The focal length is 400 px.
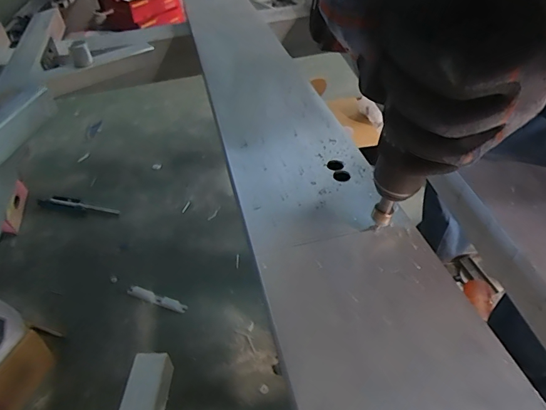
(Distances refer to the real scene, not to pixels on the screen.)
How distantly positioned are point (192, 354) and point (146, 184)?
702mm

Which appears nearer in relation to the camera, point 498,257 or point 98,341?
point 498,257

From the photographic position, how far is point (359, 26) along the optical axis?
0.273 metres

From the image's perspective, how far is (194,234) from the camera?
4.033 feet

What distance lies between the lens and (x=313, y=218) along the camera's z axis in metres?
0.386

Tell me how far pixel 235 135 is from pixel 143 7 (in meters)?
1.926

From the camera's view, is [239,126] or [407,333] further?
[239,126]

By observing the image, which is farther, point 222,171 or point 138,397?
point 222,171

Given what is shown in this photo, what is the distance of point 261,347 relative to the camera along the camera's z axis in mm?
935

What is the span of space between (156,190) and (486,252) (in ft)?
3.886

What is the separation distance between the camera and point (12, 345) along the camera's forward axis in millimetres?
918

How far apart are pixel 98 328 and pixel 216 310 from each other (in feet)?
0.976

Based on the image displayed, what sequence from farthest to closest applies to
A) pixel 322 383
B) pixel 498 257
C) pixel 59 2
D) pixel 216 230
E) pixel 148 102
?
1. pixel 59 2
2. pixel 148 102
3. pixel 216 230
4. pixel 498 257
5. pixel 322 383

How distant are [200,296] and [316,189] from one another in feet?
2.413

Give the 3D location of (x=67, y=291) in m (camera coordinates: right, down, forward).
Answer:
(-0.552, 0.233, 1.084)

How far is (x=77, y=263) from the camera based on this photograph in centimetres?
115.5

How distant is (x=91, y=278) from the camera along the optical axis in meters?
1.121

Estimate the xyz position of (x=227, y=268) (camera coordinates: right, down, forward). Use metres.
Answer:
(-0.129, 0.179, 1.143)

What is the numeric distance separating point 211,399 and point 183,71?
767mm

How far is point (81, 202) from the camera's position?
4.442 ft

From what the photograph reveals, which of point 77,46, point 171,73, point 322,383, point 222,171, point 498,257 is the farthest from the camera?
point 222,171

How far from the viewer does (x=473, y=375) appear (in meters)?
0.271

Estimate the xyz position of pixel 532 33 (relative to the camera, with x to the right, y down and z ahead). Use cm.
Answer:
(13.3, -8.8, 20.7)
